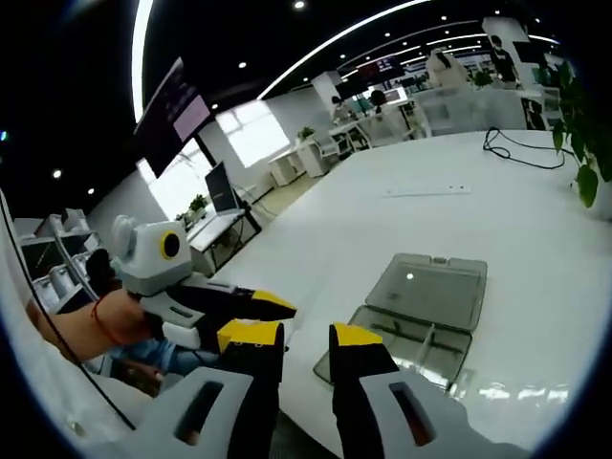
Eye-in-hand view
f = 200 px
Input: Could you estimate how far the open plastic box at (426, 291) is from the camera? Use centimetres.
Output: That's 24.0 cm.
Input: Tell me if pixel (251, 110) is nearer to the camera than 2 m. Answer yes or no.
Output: No.
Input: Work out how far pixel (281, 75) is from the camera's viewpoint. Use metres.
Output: About 3.941 m.
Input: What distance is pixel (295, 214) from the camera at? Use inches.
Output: 31.6 in.
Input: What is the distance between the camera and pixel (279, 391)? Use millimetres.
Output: Looks like 237 mm.
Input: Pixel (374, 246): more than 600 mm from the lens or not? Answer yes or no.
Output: No.
